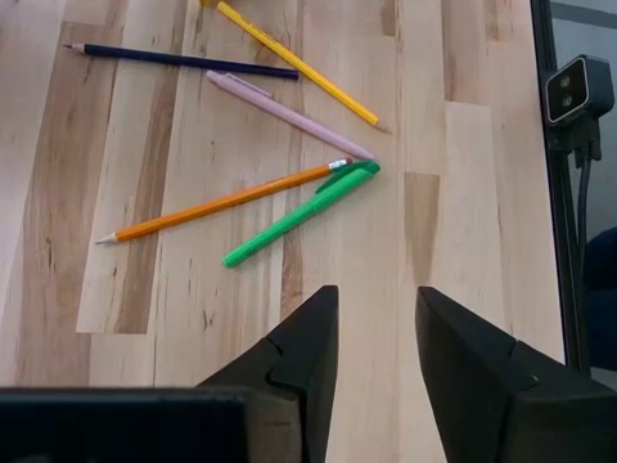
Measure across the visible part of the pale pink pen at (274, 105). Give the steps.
True size: about 14.8 cm
Opposite edges: (207, 71), (374, 157)
Size in the image = sqrt((374 - 207)^2 + (157 - 71)^2) = 188 px
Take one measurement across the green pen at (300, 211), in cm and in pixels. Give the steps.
True size: about 13.7 cm
Opposite edges: (224, 264), (372, 162)
Size in the image = sqrt((372 - 224)^2 + (264 - 162)^2) = 180 px
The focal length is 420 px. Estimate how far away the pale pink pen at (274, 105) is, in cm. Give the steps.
Distance from the camera = focal length * true size / size in the image = 420 * 14.8 / 188 = 33.1 cm
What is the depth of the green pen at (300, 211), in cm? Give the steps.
Distance from the camera = focal length * true size / size in the image = 420 * 13.7 / 180 = 32.0 cm
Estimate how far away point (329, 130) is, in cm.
33.7
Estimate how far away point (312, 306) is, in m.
0.092
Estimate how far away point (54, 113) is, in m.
0.301
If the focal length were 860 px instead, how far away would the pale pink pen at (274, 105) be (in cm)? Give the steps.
Distance from the camera = focal length * true size / size in the image = 860 * 14.8 / 188 = 67.7 cm
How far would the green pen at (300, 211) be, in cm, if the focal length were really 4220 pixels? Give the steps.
Distance from the camera = focal length * true size / size in the image = 4220 * 13.7 / 180 = 321.2 cm
